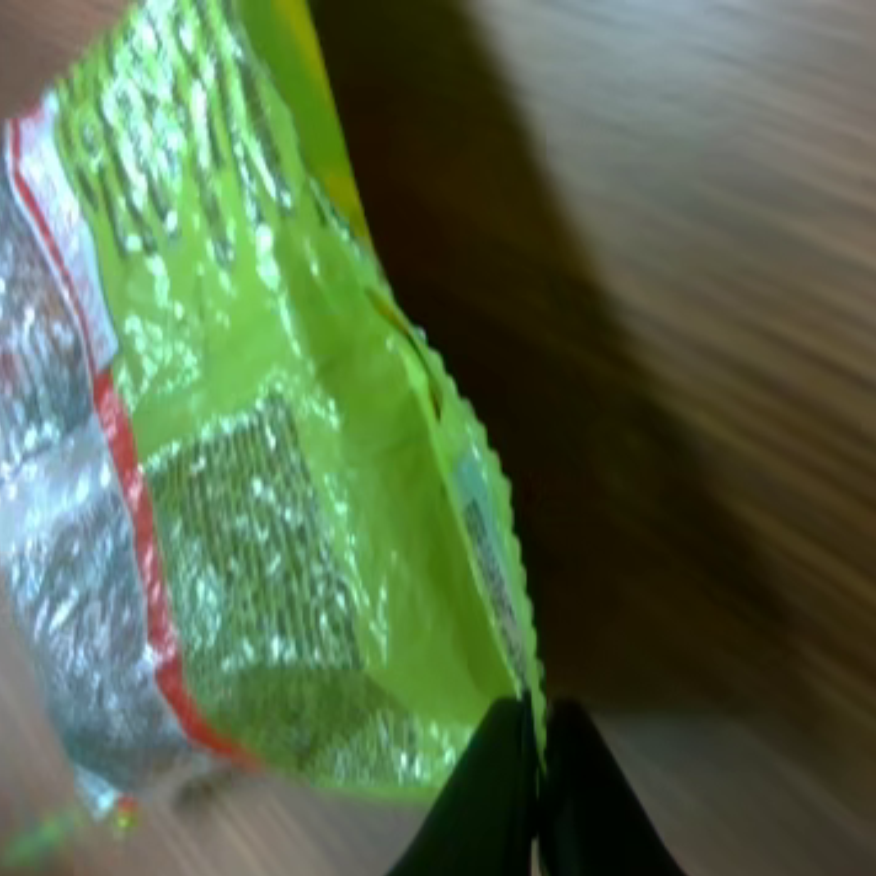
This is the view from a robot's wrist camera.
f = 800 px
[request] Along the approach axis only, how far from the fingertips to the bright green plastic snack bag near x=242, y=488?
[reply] 36 mm ahead.
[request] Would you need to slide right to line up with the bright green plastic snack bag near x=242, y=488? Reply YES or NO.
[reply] NO
